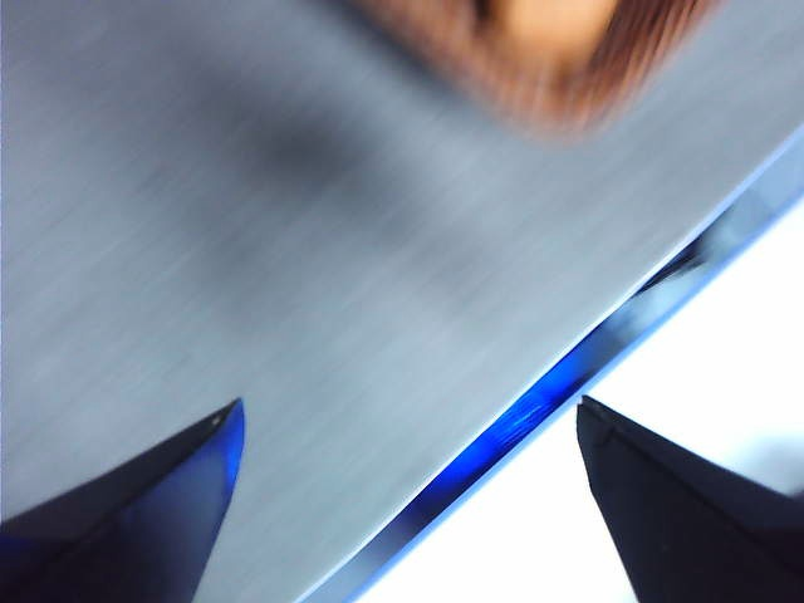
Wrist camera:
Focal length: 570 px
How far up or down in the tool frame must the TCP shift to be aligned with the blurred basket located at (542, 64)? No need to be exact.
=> Move 0.08 m up.
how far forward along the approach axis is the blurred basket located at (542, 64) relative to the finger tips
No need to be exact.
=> Still 0.22 m.
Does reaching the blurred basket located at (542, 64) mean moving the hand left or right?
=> Confirmed: right.
